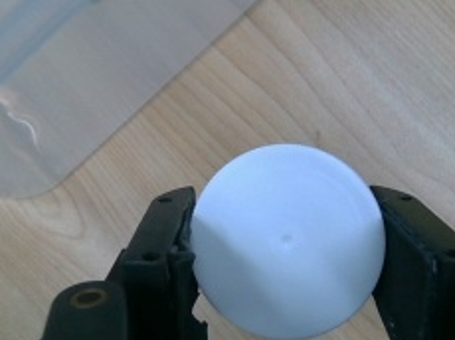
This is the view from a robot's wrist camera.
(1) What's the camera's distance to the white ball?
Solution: It's 87 millimeters away.
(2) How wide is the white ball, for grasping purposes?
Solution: Just about 39 millimeters.
